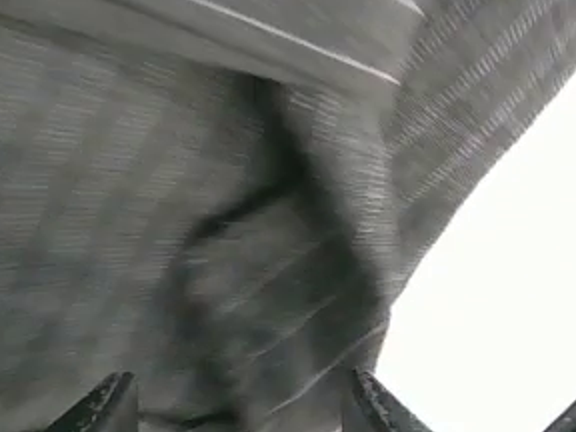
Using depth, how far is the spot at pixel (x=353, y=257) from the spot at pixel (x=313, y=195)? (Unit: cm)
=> 1.8
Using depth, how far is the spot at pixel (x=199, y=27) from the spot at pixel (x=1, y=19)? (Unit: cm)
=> 2.8
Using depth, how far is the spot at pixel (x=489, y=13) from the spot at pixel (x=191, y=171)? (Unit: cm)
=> 6.2
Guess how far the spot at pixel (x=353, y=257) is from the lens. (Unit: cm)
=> 16.3
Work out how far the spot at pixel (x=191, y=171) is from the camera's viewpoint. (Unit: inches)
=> 5.3
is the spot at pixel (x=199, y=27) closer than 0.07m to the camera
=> no
